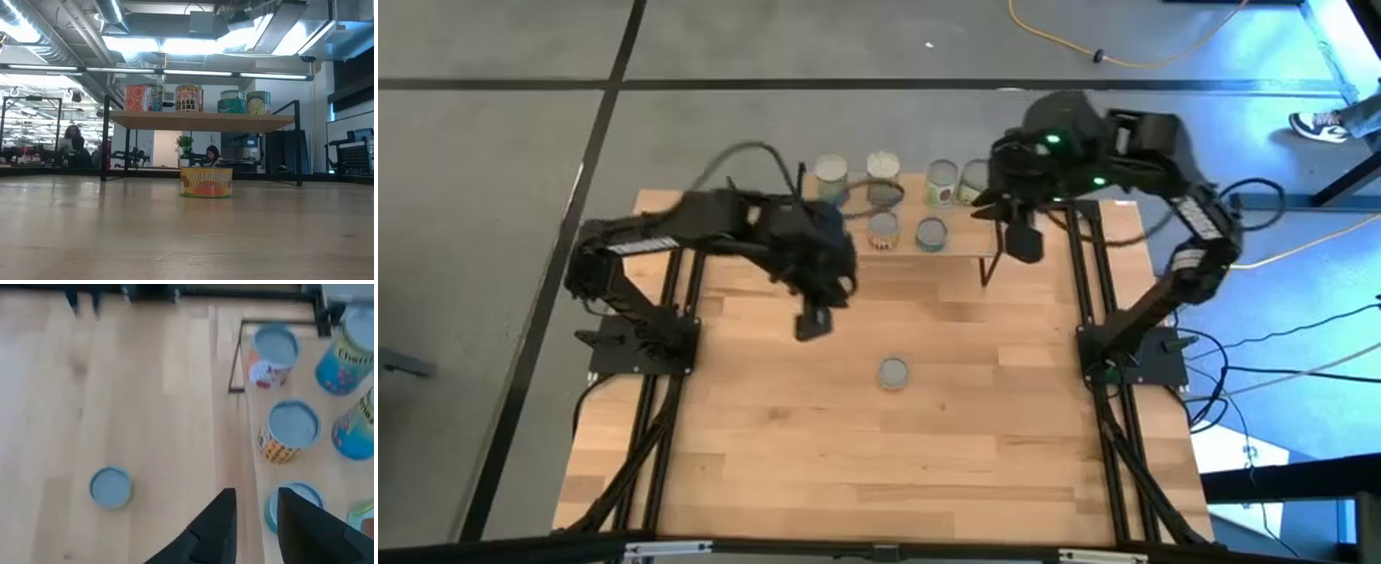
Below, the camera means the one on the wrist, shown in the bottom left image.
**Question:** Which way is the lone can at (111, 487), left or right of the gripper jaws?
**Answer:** Left.

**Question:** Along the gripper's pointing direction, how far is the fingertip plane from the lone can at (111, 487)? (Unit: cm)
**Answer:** 33 cm.

